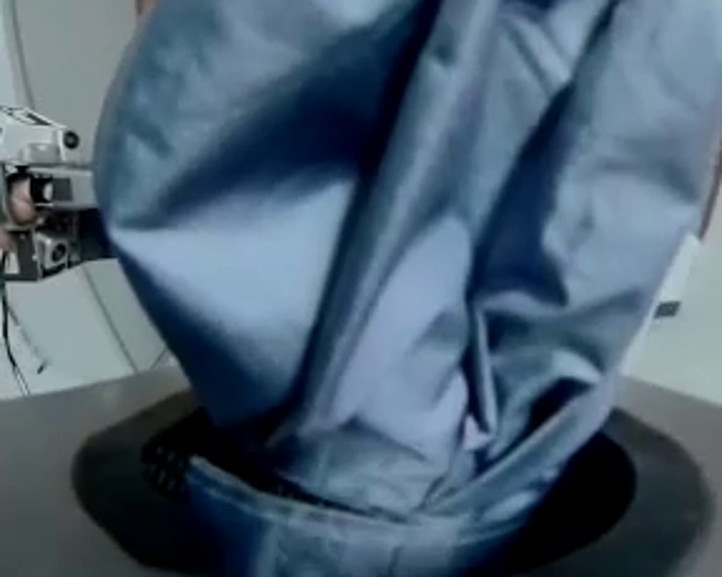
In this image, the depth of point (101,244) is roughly 32.9 centimetres.
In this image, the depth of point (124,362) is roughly 129.5 centimetres.
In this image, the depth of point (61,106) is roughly 83.1 centimetres.
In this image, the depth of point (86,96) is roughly 90.6 centimetres.
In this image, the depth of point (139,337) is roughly 136.1 centimetres.
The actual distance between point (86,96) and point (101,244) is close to 96.3 centimetres.
